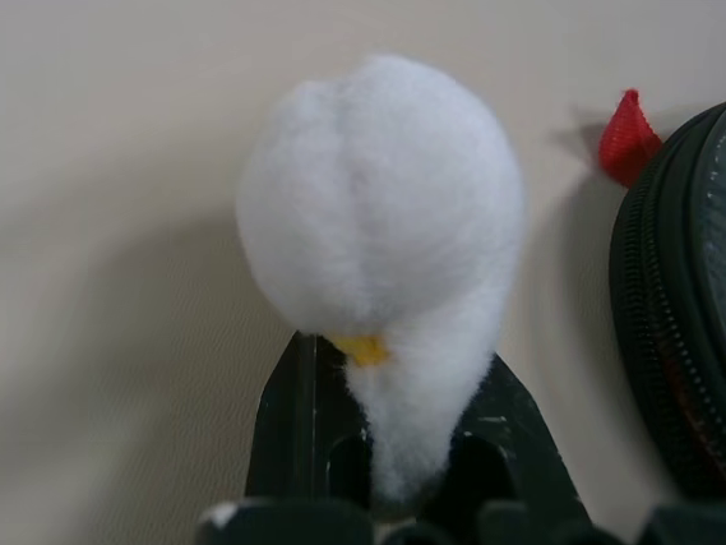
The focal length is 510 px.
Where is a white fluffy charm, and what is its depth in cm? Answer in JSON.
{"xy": [379, 201], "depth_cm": 5.7}
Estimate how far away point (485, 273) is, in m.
0.06
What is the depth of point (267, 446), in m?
0.06
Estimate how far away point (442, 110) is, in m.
0.06
